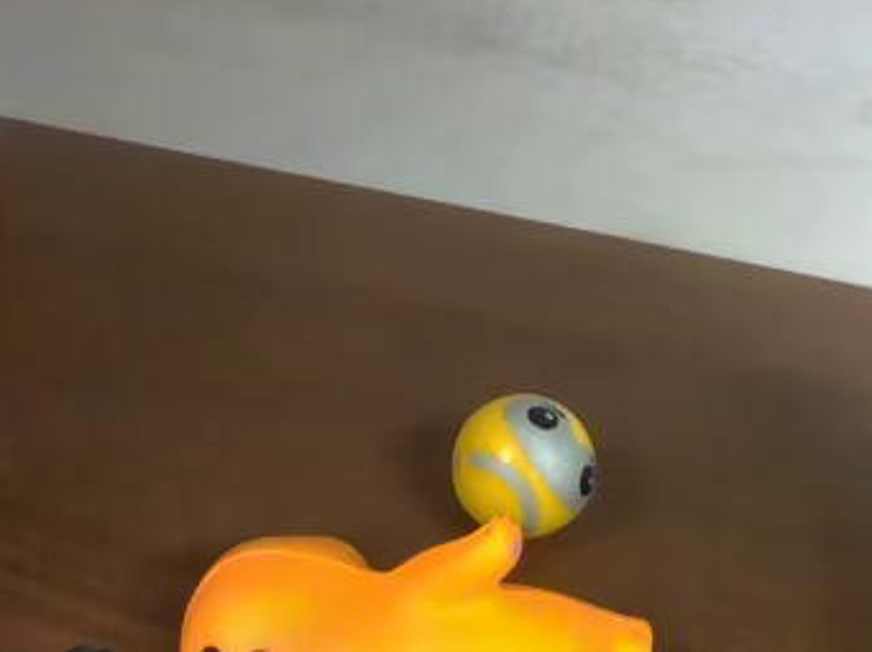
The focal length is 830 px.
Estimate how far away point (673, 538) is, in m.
0.354
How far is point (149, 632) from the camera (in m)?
0.282
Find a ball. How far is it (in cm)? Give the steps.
Pixel: (522, 451)
Edges: (453, 465), (594, 465)
Apparent size = 594 - 453 = 141 px
True size ≈ 5.4 cm
Distance = focal length × true size / apparent size = 830 × 5.4 / 141 = 31.8 cm
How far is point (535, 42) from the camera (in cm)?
55.3
